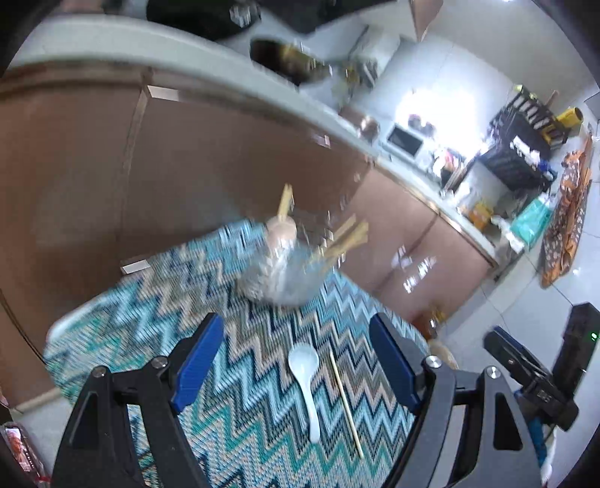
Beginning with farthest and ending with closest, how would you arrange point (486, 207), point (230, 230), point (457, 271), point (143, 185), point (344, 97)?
point (344, 97), point (486, 207), point (457, 271), point (230, 230), point (143, 185)

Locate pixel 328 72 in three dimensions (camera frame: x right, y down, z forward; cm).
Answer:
(10.9, -62.0, 60.9)

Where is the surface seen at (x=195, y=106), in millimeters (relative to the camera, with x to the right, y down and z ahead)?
(-143, -207, 256)

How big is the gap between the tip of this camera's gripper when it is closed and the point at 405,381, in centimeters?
7.4

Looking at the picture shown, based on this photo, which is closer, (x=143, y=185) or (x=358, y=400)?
(x=143, y=185)

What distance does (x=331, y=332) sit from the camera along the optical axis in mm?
417

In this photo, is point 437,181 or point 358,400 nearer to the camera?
point 358,400

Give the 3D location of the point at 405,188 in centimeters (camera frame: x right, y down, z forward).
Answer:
(57.0, -33.4, 107.5)

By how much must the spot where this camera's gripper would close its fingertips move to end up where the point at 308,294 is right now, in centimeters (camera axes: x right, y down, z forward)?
(2.1, 4.0, 27.8)

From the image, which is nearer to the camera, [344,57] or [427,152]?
[344,57]

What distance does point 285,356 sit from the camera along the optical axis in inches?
12.87

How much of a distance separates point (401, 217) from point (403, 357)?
3.903ft

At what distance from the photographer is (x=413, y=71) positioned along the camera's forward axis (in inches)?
47.79

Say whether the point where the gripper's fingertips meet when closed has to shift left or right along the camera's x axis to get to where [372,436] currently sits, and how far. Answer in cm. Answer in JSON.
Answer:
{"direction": "right", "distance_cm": 11.7}

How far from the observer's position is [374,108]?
145.8cm

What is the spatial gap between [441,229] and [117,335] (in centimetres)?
129.4

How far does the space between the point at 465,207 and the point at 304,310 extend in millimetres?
1545

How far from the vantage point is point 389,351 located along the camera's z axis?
90 mm

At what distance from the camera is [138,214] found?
0.30 metres

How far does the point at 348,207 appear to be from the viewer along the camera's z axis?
1267 millimetres

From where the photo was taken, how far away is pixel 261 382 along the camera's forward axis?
273 mm

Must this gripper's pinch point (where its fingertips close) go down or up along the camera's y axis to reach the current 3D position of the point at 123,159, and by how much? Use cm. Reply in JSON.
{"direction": "up", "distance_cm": 15.7}

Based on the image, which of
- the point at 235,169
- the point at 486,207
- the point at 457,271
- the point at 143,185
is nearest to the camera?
the point at 143,185

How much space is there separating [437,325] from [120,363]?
133.7 centimetres

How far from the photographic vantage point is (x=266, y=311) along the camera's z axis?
384 mm

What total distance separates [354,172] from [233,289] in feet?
2.72

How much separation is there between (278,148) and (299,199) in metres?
0.28
